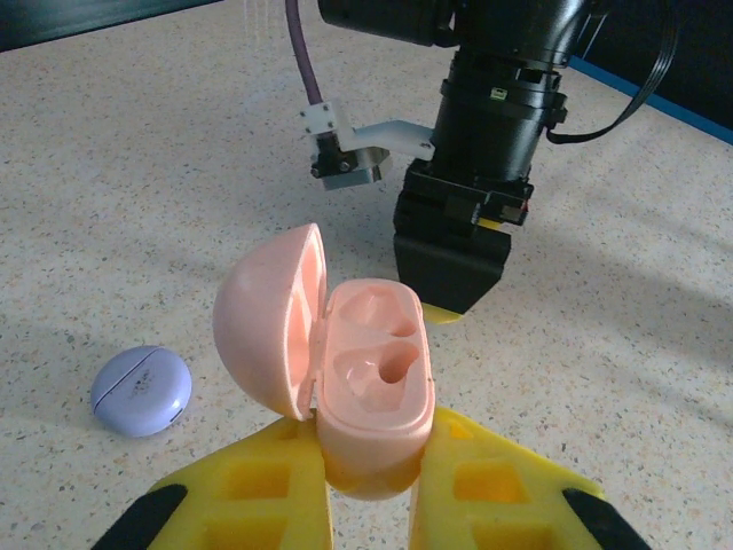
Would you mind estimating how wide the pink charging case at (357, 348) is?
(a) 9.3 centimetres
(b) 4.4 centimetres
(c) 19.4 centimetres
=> (b) 4.4 centimetres
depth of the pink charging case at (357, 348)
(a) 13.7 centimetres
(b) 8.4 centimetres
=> (b) 8.4 centimetres
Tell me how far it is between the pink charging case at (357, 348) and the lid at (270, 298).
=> 2.2 centimetres
